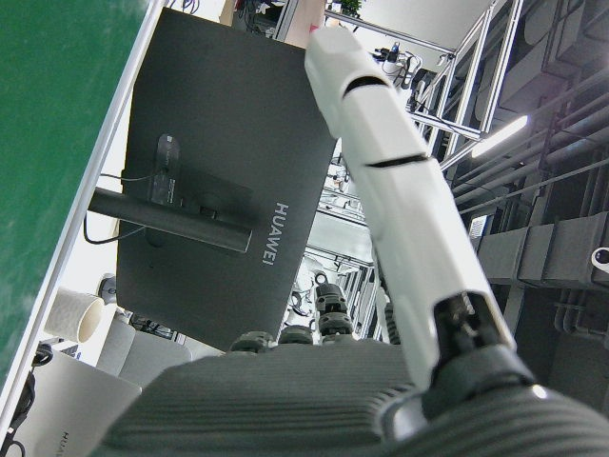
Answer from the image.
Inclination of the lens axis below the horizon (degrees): 0
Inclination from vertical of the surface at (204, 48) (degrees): 7
